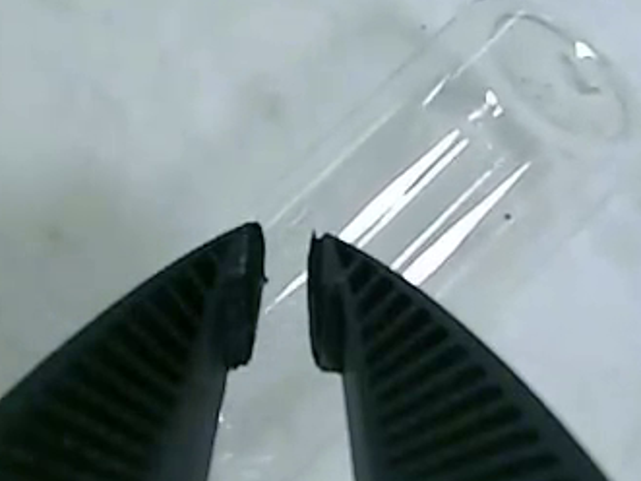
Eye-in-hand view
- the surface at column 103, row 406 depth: 98 mm
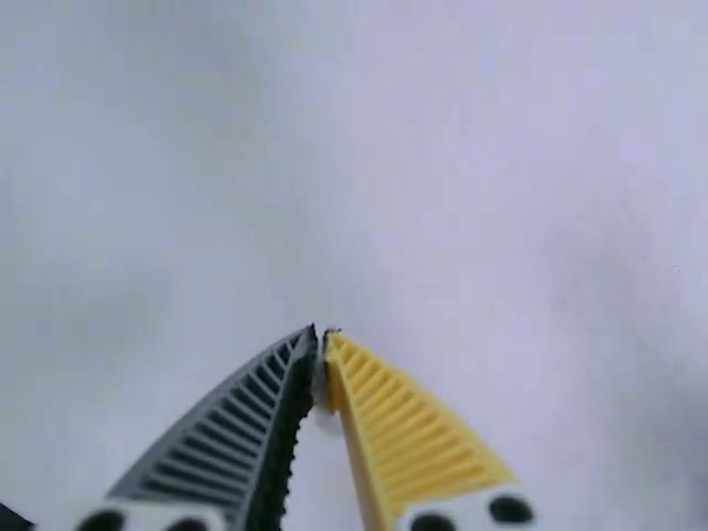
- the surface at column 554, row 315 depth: 202 mm
